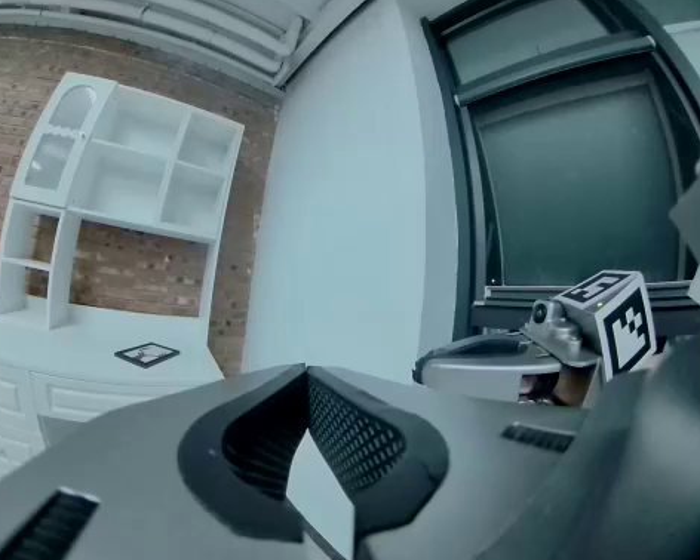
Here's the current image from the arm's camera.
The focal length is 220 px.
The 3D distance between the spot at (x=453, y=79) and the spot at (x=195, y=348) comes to 171.4 cm.
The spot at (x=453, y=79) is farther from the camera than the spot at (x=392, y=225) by 12.0 cm.
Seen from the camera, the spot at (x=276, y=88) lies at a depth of 133.4 cm.
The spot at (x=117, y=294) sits 81.7 cm from the camera.
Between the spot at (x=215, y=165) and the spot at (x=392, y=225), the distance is 110.8 cm.
